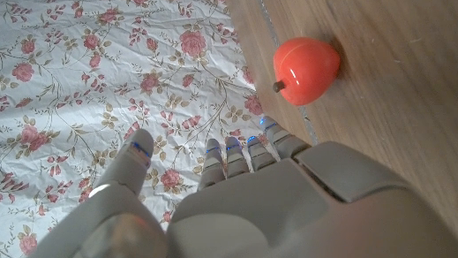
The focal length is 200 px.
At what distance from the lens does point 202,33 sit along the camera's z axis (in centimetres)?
62.0

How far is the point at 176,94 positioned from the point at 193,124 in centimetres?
10.2

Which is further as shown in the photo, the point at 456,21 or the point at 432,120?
the point at 432,120

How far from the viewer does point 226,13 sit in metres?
0.636

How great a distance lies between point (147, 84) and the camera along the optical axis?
1.954ft

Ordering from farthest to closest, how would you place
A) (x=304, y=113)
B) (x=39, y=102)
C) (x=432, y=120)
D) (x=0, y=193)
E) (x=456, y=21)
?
(x=39, y=102), (x=0, y=193), (x=304, y=113), (x=432, y=120), (x=456, y=21)

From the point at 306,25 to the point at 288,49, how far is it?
0.234 feet

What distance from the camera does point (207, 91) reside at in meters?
0.577

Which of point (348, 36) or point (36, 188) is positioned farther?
point (36, 188)

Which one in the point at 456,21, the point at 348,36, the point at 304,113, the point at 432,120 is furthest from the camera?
the point at 304,113

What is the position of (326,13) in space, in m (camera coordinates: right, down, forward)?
(0.090, -0.099, 0.181)

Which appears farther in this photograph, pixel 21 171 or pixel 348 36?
pixel 21 171

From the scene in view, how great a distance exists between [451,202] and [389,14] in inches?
4.49

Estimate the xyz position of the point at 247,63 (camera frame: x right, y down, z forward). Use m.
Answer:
(0.054, -0.175, 0.572)

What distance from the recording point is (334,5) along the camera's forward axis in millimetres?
168

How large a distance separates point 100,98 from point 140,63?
0.496ft

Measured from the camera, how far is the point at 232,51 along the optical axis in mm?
604

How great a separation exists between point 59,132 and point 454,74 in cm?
77.4

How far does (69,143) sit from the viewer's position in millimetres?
561

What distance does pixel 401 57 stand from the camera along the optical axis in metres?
0.125

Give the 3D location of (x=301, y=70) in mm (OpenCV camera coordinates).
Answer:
(61, -46, 167)

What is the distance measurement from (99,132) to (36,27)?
43.2 centimetres

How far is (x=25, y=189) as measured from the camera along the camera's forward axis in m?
0.522
